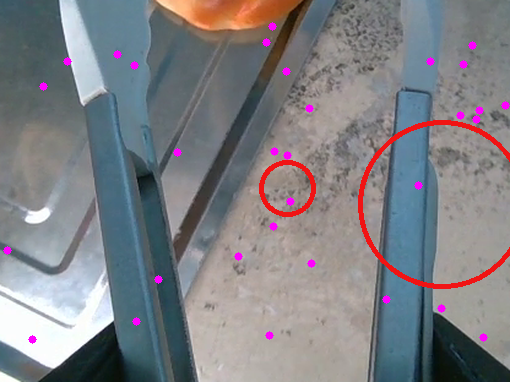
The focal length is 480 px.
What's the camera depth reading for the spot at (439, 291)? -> 25.8 centimeters
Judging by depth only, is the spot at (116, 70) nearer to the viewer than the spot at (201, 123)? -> yes
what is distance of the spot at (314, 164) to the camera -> 25.7 centimeters
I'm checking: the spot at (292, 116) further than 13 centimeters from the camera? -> yes
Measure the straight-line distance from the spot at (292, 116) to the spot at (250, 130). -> 2.3 centimeters
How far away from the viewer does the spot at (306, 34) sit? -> 24.8 centimeters
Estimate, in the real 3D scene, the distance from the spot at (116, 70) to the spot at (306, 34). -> 16.6 centimeters
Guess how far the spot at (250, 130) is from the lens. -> 25.6 centimeters
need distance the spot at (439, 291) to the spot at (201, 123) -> 15.7 centimeters
